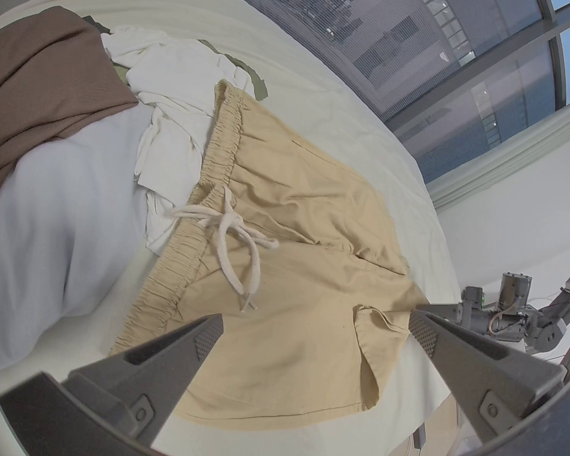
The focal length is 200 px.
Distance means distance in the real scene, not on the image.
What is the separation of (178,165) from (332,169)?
302mm

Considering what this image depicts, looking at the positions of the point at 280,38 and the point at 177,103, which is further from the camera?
the point at 280,38

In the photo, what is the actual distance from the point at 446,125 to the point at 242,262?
5.617ft

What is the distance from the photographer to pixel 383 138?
843mm

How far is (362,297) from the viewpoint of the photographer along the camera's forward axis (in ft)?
0.978

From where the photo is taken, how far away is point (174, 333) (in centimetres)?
7.0

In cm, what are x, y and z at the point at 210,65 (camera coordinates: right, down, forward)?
(-11.0, -21.9, 22.0)

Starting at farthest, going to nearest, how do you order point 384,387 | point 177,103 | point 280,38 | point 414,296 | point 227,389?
point 280,38
point 414,296
point 384,387
point 177,103
point 227,389

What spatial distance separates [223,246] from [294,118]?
329 millimetres

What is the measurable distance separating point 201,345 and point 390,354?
326 millimetres

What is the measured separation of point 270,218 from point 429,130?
1600 millimetres

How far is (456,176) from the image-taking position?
1.285 m

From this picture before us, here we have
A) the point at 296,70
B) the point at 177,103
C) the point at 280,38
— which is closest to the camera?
the point at 177,103

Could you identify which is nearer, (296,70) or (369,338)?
(369,338)

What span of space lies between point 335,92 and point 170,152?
742mm

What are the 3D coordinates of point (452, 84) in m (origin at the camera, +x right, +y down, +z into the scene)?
(1.048, -0.928, 0.817)

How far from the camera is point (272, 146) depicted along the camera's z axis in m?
0.211

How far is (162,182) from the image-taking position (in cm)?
15.9

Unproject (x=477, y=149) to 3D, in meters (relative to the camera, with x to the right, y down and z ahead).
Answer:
(1.641, -0.671, 1.167)

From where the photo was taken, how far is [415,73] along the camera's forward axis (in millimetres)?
897

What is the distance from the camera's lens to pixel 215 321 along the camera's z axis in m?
0.095

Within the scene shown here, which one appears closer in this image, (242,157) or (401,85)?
(242,157)

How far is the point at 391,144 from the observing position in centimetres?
91.4
